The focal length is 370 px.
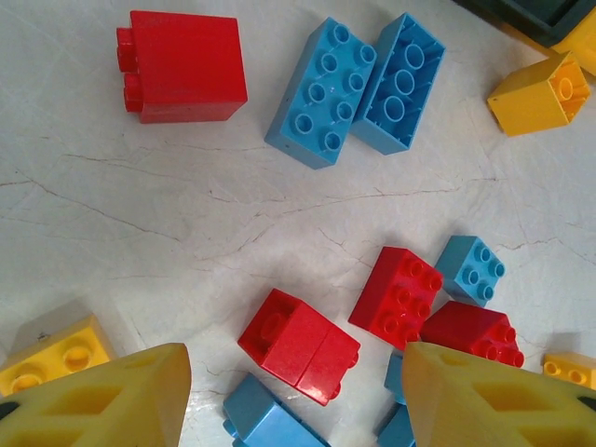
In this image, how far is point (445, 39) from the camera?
0.229 meters

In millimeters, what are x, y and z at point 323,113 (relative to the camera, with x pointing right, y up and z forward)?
(14, 52, 170)

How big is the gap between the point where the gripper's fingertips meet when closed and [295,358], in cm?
6.2

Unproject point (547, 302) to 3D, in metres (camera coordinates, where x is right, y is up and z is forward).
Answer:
(0.194, -0.059, 0.276)

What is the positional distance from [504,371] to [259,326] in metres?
0.115

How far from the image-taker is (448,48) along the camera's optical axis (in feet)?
0.752

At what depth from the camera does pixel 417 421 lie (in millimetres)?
84

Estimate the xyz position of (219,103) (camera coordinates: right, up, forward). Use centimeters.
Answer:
(-2.8, 4.6, 13.9)

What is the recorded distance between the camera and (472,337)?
19.2 centimetres

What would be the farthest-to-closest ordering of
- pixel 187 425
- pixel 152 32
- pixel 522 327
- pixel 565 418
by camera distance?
1. pixel 522 327
2. pixel 187 425
3. pixel 152 32
4. pixel 565 418

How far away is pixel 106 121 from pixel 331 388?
148 millimetres

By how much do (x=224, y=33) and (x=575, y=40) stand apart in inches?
8.93

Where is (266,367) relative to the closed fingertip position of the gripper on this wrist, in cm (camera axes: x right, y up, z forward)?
(-1.1, -2.2, 5.3)

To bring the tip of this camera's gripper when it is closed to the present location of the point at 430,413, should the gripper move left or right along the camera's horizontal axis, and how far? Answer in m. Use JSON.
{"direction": "right", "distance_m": 0.028}

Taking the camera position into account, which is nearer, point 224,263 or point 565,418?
point 565,418

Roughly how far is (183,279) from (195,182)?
0.044 meters

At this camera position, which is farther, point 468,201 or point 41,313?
point 468,201

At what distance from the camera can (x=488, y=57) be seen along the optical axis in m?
0.245

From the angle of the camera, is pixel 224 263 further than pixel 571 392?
Yes

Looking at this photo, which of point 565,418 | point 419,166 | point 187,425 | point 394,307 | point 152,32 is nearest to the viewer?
point 565,418

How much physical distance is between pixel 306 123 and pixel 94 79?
89 millimetres

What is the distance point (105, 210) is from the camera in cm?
14.9

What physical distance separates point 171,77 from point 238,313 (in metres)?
0.106

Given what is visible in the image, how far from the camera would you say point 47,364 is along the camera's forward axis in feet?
0.407

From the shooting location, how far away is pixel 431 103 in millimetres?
224

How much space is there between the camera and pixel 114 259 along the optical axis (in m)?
0.150

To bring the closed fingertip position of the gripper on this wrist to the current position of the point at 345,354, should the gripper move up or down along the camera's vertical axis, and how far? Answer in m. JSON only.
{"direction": "down", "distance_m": 0.022}
